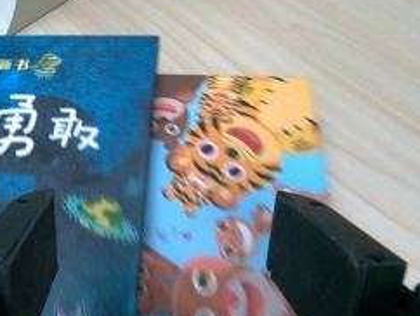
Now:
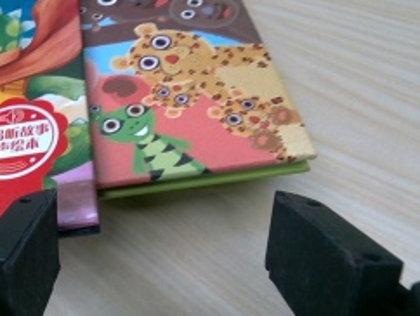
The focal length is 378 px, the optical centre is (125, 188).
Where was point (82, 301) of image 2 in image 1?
out of view
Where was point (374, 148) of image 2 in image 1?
out of view
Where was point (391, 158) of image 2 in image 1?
out of view
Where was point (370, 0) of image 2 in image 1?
out of view
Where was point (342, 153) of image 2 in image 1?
out of view
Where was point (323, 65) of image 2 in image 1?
out of view
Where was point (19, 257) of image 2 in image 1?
on the gripper
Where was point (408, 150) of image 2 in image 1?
out of view
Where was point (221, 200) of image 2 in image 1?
out of view
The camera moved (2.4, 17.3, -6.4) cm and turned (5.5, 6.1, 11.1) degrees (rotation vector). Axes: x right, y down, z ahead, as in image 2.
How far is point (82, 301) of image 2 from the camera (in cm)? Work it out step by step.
Match in image 1: out of view, so can't triangulate
Depth ≈ 12.9 cm
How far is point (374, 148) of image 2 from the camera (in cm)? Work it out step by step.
Match in image 1: out of view, so can't triangulate
Depth ≈ 15.2 cm
